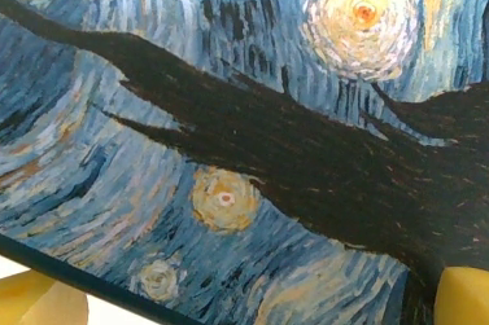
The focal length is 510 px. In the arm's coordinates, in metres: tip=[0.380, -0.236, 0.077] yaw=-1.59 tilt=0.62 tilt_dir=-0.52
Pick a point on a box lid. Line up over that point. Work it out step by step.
Box lid: at (279, 25)
Going straight down, the gripper lands at: (261, 292)
Offset right in the image ≈ -0.001 m
Offset up in the image ≈ 0.047 m
Image right, in the arm's axes = (cos(yaw), sin(yaw)) = (cos(-1.59), sin(-1.59)) = (-0.019, -1.000)
Image up, in the arm's axes = (-sin(yaw), cos(yaw)) = (1.000, -0.019)
Move = offset right · image right + offset up · image up = -0.001 · (-0.019, -1.000) + 0.047 · (1.000, -0.019) = (0.047, 0.000) m
New position = tip + move = (0.380, -0.236) + (0.047, 0.000) = (0.427, -0.236) m
Length of the move = √(0.047² + 0.000²) = 0.047 m
Already lined up (within 0.02 m)? 0.047 ≥ 0.02, so no
